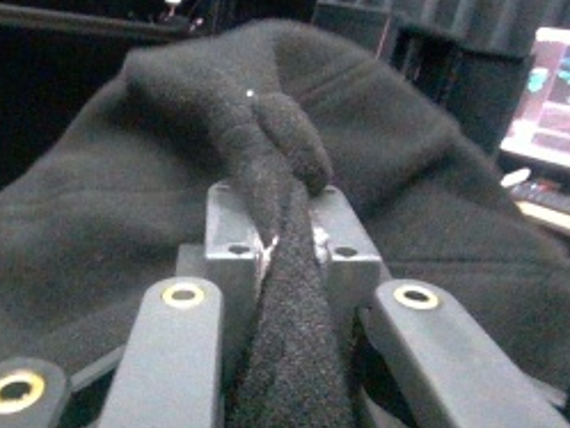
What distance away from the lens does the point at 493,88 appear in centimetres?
177.2

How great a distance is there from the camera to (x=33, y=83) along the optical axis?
45.11 inches

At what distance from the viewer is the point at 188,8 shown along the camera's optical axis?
144.5 cm

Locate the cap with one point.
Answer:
(115, 220)

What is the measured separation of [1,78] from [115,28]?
31.3 centimetres

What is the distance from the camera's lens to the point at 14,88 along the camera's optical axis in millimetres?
1120

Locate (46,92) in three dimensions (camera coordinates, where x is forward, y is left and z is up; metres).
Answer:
(1.180, 0.600, 0.306)

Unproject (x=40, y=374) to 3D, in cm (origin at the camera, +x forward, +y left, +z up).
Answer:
(5.9, 3.0, -2.0)

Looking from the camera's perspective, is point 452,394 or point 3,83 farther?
point 3,83

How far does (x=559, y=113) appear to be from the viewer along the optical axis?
1642 millimetres

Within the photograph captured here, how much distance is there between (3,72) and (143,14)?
506 mm

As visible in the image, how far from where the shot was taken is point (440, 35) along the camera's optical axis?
174.5cm

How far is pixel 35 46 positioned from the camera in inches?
43.64

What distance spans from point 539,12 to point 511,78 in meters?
0.224

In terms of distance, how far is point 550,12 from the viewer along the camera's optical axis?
1667 millimetres

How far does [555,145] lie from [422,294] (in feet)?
5.867

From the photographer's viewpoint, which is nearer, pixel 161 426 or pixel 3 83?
pixel 161 426

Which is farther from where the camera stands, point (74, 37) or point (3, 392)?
point (74, 37)
